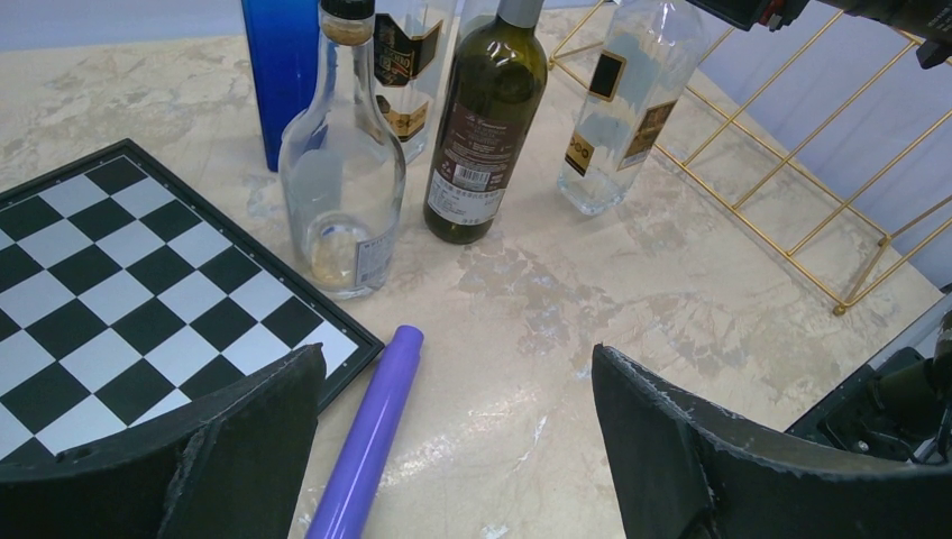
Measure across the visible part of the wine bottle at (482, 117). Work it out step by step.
Physical span ≈ 6.8 cm
Edges: (444, 109), (528, 128)
Span in pixels = sqrt((528 - 444)^2 + (128 - 109)^2) = 86 px
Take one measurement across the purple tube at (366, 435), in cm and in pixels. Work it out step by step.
Physical span ≈ 3.1 cm
Edges: (351, 429), (391, 445)
Span in pixels = sqrt((391 - 351)^2 + (445 - 429)^2) = 43 px
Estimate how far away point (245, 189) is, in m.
0.47
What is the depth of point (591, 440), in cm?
41.1
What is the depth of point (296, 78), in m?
0.41
